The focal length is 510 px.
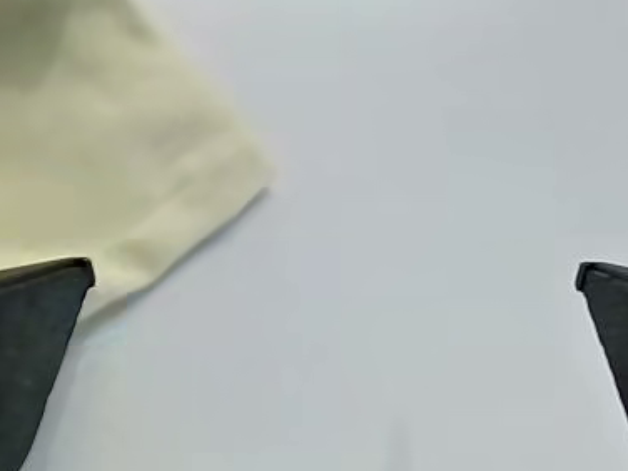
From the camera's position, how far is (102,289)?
10.8 centimetres

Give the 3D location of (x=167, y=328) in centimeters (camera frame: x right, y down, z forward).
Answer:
(-3.2, 2.0, 11.3)

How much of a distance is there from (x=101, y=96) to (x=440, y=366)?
0.12 metres

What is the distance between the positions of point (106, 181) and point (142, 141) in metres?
0.01

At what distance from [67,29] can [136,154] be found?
3.1 centimetres

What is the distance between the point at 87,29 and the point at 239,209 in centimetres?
5.2

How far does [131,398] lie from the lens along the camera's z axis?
10.5 cm

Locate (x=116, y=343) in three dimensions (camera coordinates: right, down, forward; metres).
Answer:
(-0.041, 0.022, 0.106)

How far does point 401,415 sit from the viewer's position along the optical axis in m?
0.14

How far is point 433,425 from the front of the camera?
0.14 meters

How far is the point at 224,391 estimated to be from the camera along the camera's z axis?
11.6 centimetres

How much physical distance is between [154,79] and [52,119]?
0.080ft

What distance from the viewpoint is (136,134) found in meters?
0.12

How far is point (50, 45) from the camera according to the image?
0.11 m

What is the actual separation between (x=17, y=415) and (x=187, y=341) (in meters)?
0.04

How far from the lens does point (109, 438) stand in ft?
0.33

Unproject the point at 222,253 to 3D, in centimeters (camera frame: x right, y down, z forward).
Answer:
(-2.2, 0.4, 12.3)

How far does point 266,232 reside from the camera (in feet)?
0.43
